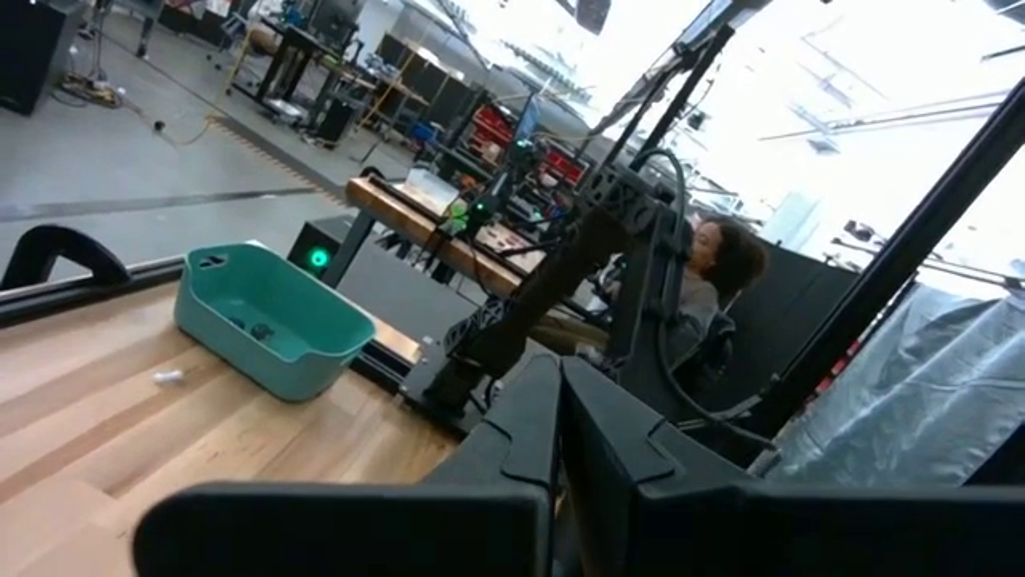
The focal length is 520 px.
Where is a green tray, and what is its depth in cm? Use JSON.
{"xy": [265, 314], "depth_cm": 67.1}
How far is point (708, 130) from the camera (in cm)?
476.8
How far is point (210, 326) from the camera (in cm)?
54.7
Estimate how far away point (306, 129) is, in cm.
538.1
